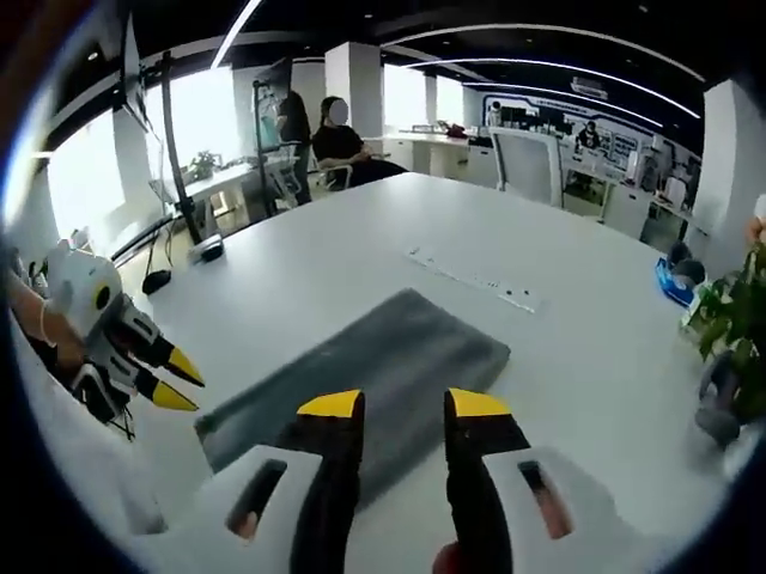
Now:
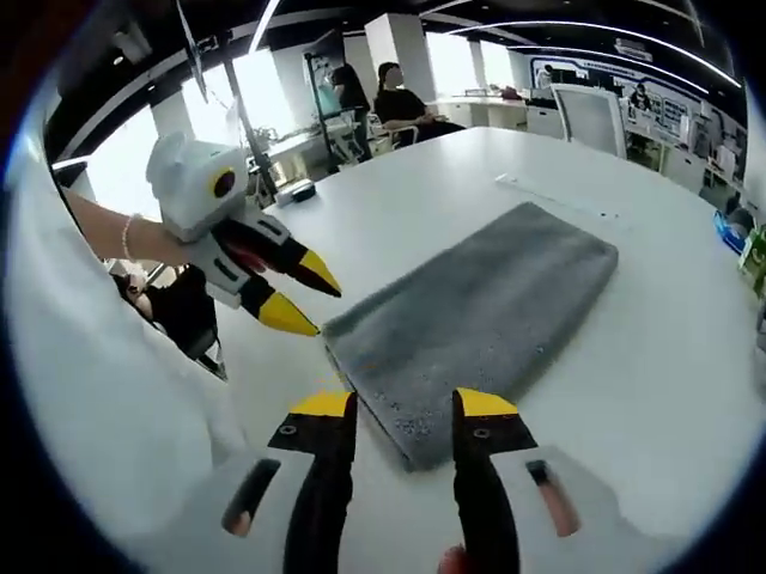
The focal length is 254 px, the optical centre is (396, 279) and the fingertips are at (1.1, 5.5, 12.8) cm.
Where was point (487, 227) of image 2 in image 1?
[355, 326]
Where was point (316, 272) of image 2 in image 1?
[180, 367]
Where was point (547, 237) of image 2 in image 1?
[422, 336]
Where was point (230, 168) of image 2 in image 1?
[105, 283]
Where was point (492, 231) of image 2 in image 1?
[356, 332]
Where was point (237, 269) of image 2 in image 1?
[128, 365]
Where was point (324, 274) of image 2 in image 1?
[187, 368]
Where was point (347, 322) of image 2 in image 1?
[212, 421]
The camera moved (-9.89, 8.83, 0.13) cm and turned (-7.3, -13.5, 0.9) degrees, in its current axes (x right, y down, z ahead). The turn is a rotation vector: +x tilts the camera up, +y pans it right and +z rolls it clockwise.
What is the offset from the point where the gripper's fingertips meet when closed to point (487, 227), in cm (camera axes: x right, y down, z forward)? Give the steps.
Same point in image 1: (355, 326)
Lens distortion: too large to triangulate
Depth ≈ 31.7 cm
Right of the camera ≈ 12.2 cm
Down from the camera ≈ -6.9 cm
From the fingertips = (right, down, depth) - fingertips = (12.2, -6.9, 31.7) - (1.1, 5.5, 12.8) = (11.1, -12.4, 18.9) cm
Would closing now pinch that exact spot? no
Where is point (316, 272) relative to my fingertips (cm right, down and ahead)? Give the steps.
Same point in image 1: (180, 367)
Lens distortion: too large to triangulate
Depth ≈ 21.2 cm
Right of the camera ≈ -6.9 cm
Down from the camera ≈ -0.7 cm
From the fingertips = (right, down, depth) - fingertips = (-6.9, -0.7, 21.2) - (1.1, 5.5, 12.8) = (-8.0, -6.2, 8.4) cm
Would closing now pinch that exact spot? no
